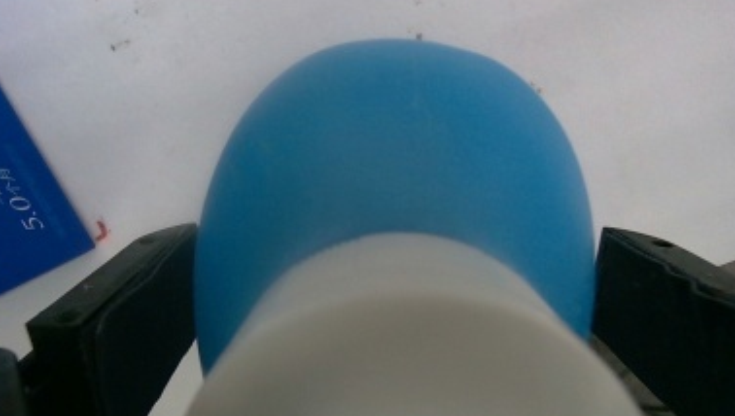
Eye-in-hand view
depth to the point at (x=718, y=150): 21 centimeters.
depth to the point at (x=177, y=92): 20 centimeters.
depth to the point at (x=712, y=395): 7 centimeters.
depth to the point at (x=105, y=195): 21 centimeters.
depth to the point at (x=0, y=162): 18 centimeters.
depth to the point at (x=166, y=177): 21 centimeters.
